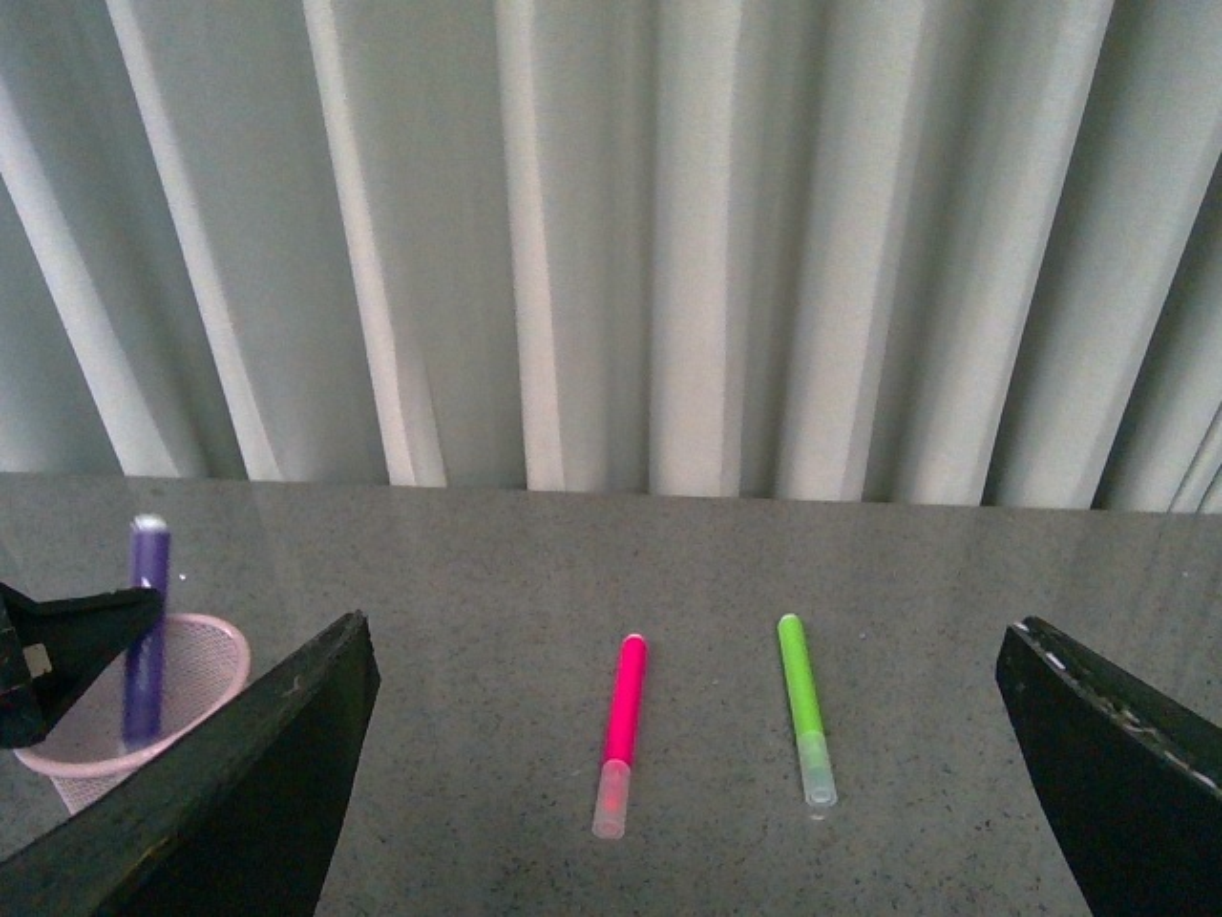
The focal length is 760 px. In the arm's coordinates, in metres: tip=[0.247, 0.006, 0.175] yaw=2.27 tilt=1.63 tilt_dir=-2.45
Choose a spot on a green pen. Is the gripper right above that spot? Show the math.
Green pen: pixel (802, 709)
Where the gripper would land: below the picture
Error right in the picture ≈ 0.092 m
Error up in the picture ≈ 0.239 m
Picture right, in the arm's axes = (cos(yaw), sin(yaw)) = (cos(2.27), sin(2.27)) = (-0.644, 0.765)
Picture up, in the arm's axes = (-sin(yaw), cos(yaw)) = (-0.765, -0.644)
Move = error right * picture right + error up * picture up = 0.092 * (-0.644, 0.765) + 0.239 * (-0.765, -0.644) = (-0.242, -0.084) m
New position = tip + move = (0.247, 0.006) + (-0.242, -0.084) = (0.005, -0.078) m
Length of the move = sqrt((-0.242)^2 + (-0.084)^2) = 0.256 m
Lined up (within 0.02 m)? 0.256 >= 0.02, so no
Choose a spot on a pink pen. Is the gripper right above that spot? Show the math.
Pink pen: pixel (621, 734)
Where the gripper would land: below the picture
Error right in the picture ≈ -0.009 m
Error up in the picture ≈ 0.221 m
Picture right, in the arm's axes = (cos(yaw), sin(yaw)) = (cos(2.27), sin(2.27)) = (-0.644, 0.765)
Picture up, in the arm's axes = (-sin(yaw), cos(yaw)) = (-0.765, -0.644)
Move = error right * picture right + error up * picture up = -0.009 * (-0.644, 0.765) + 0.221 * (-0.765, -0.644) = (-0.163, -0.149) m
New position = tip + move = (0.247, 0.006) + (-0.163, -0.149) = (0.084, -0.143) m
Length of the move = sqrt((-0.163)^2 + (-0.149)^2) = 0.221 m
Lined up (within 0.02 m)? 0.221 >= 0.02, so no
